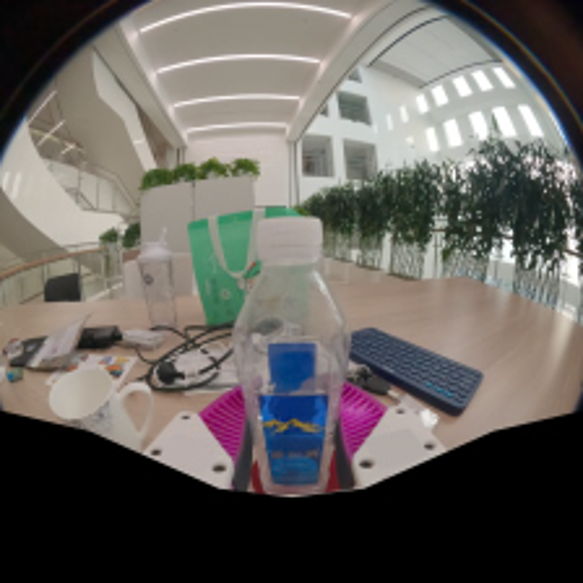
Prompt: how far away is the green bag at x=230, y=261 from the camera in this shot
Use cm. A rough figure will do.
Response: 48

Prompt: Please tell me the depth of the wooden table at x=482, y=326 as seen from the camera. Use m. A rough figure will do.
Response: 0.41

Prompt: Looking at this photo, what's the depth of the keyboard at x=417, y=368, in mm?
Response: 290

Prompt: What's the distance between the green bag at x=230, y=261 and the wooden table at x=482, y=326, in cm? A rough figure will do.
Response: 64

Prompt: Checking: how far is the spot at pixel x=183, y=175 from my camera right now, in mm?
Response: 2498

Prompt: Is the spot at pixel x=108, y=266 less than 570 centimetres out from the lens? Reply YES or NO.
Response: YES

